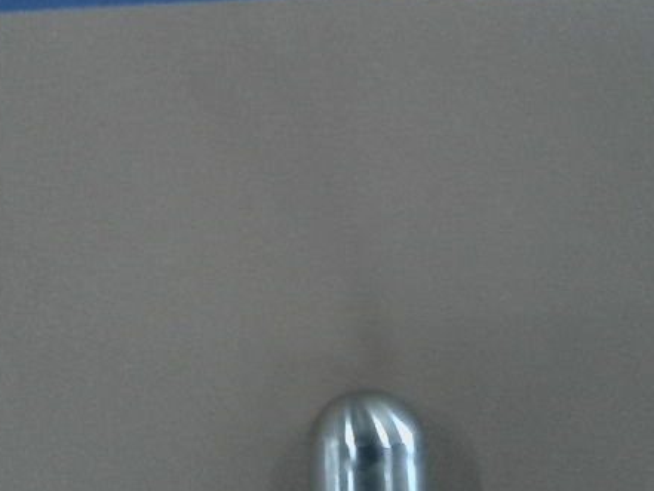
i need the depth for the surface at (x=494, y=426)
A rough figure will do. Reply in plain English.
Roughly 0.16m.
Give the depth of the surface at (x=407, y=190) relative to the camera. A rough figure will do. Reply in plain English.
Somewhere near 0.16m.
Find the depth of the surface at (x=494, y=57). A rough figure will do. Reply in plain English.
About 0.16m.
